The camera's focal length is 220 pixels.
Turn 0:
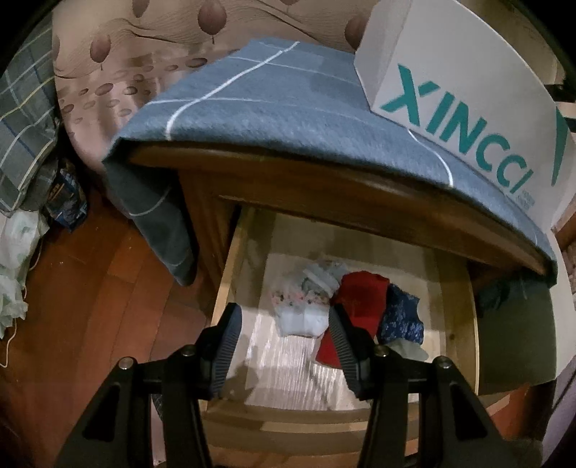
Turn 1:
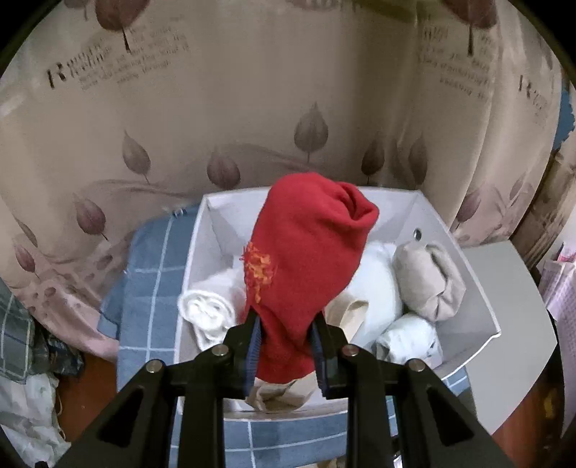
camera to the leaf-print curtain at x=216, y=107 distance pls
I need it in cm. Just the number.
25.5

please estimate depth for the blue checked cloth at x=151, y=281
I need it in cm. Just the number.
29.1

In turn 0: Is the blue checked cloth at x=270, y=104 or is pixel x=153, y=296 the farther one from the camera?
pixel x=153, y=296

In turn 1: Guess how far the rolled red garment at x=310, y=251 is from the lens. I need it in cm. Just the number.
8.8

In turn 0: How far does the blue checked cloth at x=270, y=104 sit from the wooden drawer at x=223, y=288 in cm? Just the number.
16.8

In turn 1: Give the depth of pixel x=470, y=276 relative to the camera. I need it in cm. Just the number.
18.1

